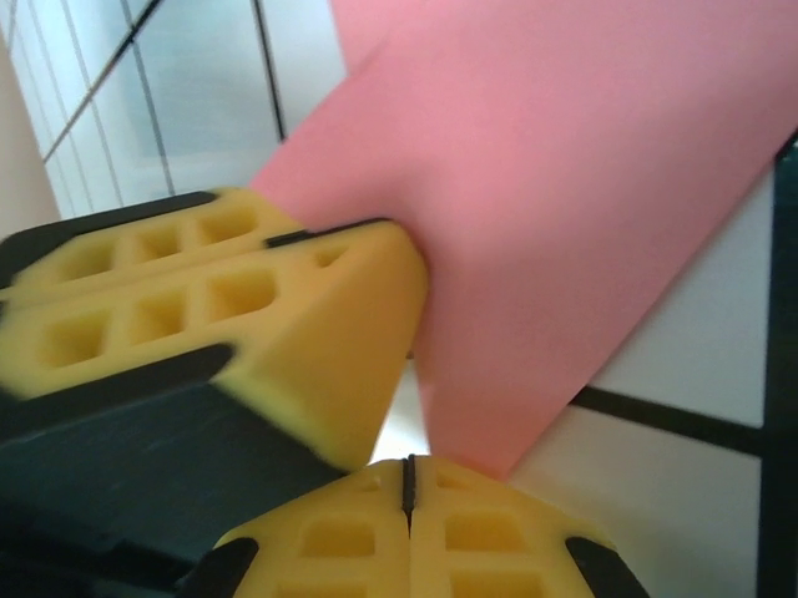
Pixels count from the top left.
Input: Quick one: lateral offset from the jaws to the paper @ (561,148)?
Output: right by 1.9 centimetres
Input: From the gripper's perspective, how far above or below its aim is the paper @ (561,148)?
Output: up by 6.2 centimetres
